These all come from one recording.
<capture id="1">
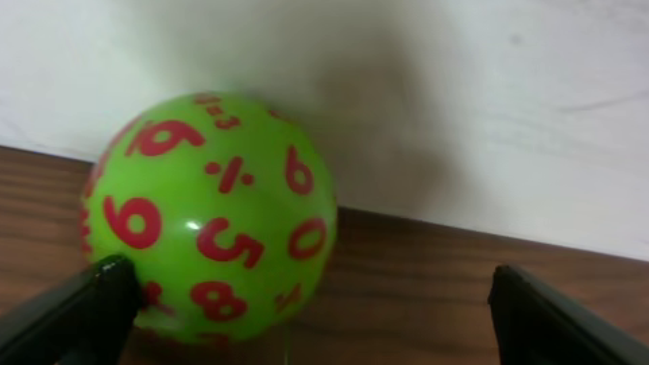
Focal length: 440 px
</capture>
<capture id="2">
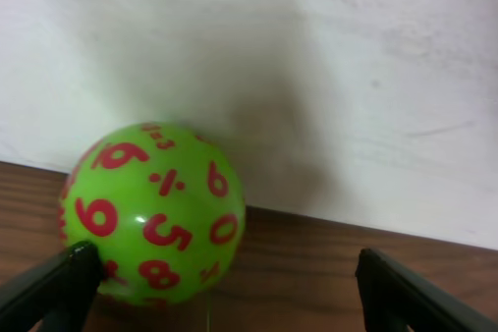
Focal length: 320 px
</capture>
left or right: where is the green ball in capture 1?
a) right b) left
b) left
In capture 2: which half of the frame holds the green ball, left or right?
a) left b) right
a) left
